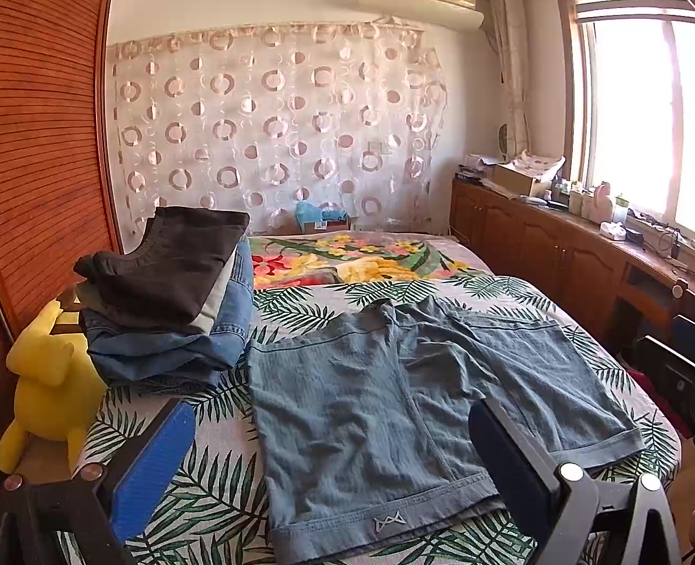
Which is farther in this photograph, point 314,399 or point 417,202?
point 417,202

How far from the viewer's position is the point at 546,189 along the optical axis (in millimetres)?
1661

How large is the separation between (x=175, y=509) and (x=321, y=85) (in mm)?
2204

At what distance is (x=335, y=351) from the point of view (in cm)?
37.2

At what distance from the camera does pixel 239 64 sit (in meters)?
1.672

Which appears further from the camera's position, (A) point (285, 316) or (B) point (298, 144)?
(B) point (298, 144)

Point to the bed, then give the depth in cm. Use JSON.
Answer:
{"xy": [211, 492], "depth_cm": 20.4}

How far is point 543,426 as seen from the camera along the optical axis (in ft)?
0.851

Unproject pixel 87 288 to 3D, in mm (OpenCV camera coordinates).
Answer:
(-262, 0, 260)

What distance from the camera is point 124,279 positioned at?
25.0 cm

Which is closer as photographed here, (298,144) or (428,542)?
(428,542)

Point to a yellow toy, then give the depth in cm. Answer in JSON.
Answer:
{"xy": [51, 385], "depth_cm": 35.2}

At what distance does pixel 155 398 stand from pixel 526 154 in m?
2.284

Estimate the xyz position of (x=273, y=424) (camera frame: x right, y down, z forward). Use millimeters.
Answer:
(-65, 125, 269)

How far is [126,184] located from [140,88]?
68.4 centimetres

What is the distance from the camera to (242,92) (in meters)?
1.762

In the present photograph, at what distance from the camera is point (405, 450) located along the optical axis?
0.817ft

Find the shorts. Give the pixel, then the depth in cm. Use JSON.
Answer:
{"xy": [393, 412], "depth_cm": 28.8}

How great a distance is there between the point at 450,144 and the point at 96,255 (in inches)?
92.57

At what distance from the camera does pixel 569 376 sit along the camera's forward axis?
1.082 ft
